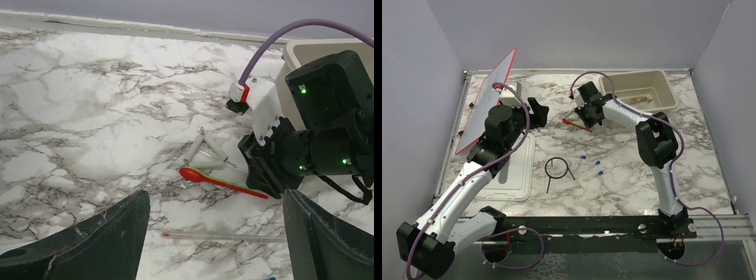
### Say the depth of the long tube at pixel (218, 237). Measure in inches. A rough figure will do. Digits only.
17

